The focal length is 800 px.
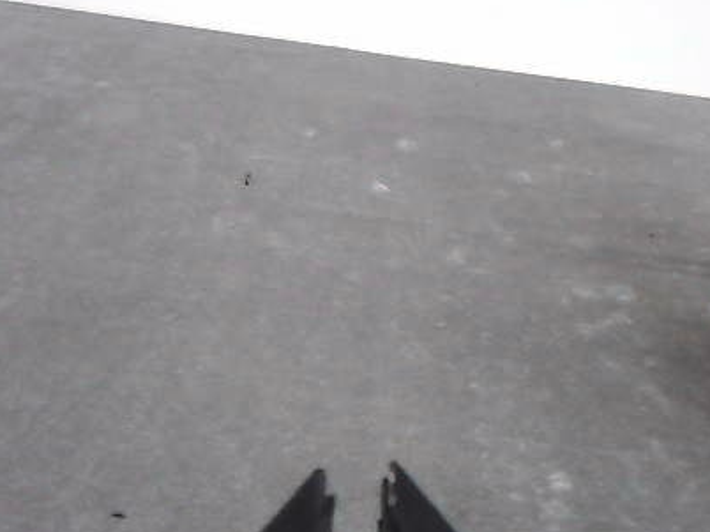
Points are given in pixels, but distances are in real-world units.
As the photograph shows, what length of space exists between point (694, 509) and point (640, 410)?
0.173ft

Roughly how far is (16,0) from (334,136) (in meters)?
0.35

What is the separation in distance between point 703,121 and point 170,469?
56.1 cm

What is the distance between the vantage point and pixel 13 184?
0.42 m

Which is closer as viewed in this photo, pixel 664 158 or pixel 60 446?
pixel 60 446

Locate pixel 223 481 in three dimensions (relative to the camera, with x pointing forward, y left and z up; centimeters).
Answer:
(26.6, 4.4, -7.2)

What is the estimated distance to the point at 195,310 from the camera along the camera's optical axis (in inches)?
13.71

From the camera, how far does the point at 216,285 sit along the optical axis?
36.7cm

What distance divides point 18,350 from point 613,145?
17.42 inches

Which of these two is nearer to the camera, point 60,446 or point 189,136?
point 60,446

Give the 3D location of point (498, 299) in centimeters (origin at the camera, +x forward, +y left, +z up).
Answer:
(38.8, -7.0, -1.6)

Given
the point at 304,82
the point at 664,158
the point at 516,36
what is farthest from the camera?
the point at 516,36

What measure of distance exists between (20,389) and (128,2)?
0.49 metres

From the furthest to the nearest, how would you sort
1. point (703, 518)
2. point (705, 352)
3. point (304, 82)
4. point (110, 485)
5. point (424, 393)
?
point (304, 82) → point (705, 352) → point (424, 393) → point (703, 518) → point (110, 485)

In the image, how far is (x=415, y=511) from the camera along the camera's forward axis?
109mm

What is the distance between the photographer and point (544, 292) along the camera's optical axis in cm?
40.1

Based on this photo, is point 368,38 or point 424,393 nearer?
point 424,393

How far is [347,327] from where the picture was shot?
13.87 inches

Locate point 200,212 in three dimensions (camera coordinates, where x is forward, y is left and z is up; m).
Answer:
(0.425, 0.082, 0.028)

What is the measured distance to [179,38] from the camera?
26.78 inches

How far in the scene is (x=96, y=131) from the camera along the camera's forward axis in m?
0.49

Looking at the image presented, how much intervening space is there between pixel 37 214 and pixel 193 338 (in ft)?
0.42

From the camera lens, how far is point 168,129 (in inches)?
20.18
